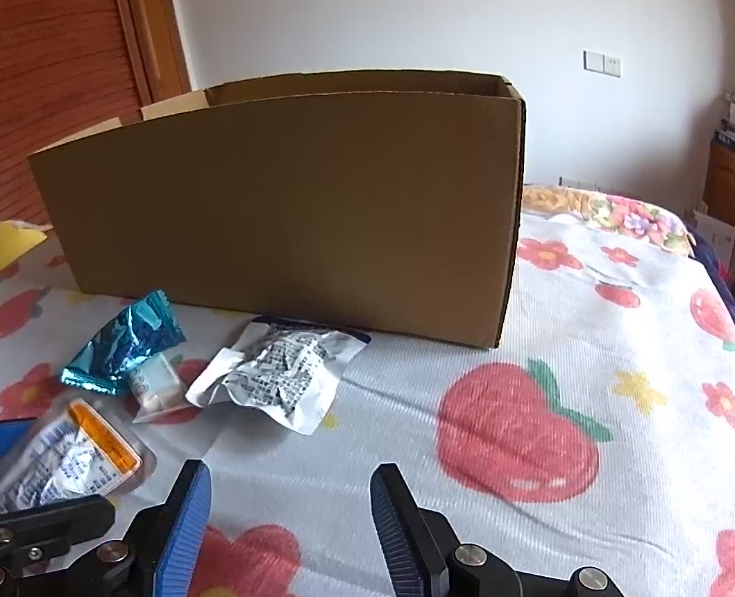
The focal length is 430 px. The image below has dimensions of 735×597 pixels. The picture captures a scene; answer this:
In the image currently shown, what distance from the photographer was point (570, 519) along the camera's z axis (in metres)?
0.13

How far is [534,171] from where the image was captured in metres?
1.80

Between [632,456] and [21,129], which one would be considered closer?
[632,456]

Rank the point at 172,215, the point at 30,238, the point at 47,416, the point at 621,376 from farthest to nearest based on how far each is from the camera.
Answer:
the point at 30,238 → the point at 172,215 → the point at 621,376 → the point at 47,416

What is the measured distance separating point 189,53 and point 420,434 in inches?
91.10

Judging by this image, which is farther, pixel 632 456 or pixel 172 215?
pixel 172 215

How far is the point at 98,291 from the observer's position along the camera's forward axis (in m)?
0.28

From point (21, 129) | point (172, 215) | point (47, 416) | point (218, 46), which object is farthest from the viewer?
point (218, 46)

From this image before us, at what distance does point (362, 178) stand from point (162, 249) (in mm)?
132

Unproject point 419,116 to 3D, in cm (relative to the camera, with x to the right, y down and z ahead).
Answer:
(2.3, -7.2, 15.8)

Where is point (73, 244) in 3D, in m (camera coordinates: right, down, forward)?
(-0.205, -0.047, 0.252)

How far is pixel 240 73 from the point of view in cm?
186.2

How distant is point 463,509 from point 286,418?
7.7 centimetres

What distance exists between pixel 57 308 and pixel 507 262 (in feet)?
1.02

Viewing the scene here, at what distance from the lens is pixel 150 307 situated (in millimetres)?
185

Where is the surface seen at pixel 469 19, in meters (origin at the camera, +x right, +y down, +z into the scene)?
(0.479, -1.181, 1.494)

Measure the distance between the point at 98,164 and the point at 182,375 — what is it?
13.5 centimetres

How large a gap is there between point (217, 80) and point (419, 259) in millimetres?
2170

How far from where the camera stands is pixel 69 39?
2.272 ft

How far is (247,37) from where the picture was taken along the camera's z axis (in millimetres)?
1740

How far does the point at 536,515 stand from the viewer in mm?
134

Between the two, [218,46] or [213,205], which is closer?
[213,205]

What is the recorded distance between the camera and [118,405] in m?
0.18
